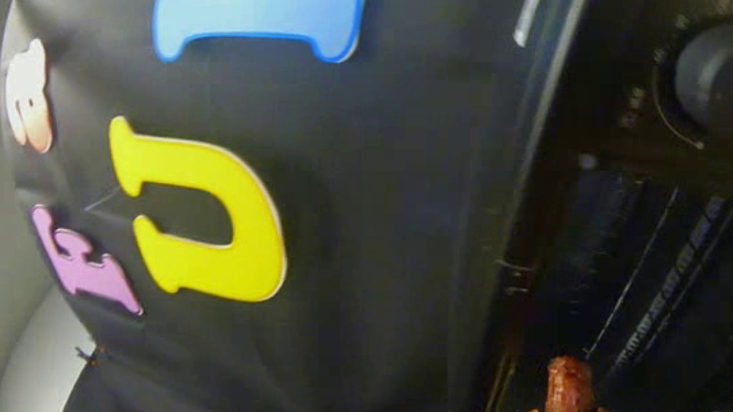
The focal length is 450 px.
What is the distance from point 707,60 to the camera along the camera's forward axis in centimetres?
7.5

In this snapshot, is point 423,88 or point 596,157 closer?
point 596,157

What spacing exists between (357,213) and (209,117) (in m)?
0.242

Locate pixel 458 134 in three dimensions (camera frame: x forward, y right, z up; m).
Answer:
(0.448, 0.095, 0.086)

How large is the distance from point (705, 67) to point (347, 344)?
2.249 ft

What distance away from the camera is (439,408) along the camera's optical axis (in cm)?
72.5

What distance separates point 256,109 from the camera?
0.500m

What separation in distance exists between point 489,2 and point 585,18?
0.324 meters

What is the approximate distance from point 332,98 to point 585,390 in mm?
429

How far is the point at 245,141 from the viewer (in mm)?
529

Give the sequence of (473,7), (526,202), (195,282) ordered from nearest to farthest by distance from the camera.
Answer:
(526,202), (473,7), (195,282)

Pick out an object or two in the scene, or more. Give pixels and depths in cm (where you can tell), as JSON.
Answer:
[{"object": "small reddish-brown sausage", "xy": [568, 409], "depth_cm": 9.2}, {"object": "oven", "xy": [638, 186]}]

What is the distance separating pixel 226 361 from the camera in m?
0.818

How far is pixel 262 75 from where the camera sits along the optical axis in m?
0.474

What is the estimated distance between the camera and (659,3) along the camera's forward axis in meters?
0.078

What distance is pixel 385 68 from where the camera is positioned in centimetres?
43.1

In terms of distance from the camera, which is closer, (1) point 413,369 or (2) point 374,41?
(2) point 374,41

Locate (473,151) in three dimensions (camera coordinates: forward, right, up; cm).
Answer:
(45.3, 11.3, 6.7)
